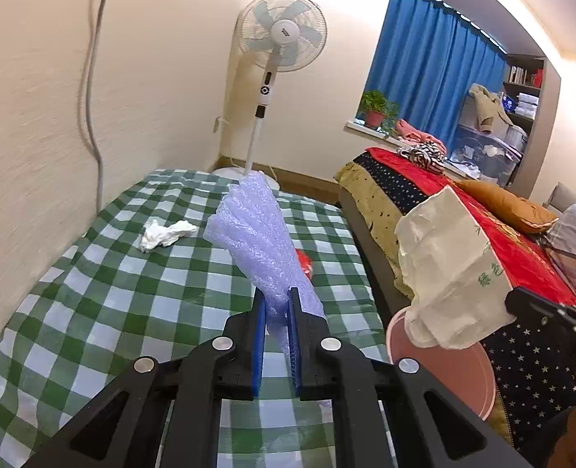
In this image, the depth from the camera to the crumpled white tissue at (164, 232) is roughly 341 mm.
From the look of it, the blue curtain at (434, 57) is 1660 mm from the camera.
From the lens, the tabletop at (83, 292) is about 217 mm away.
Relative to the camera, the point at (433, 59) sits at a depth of 1674 mm.
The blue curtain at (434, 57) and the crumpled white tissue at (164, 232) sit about 2636 mm from each other.
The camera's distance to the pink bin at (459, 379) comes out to 344 mm.
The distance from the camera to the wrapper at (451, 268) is 178 mm.
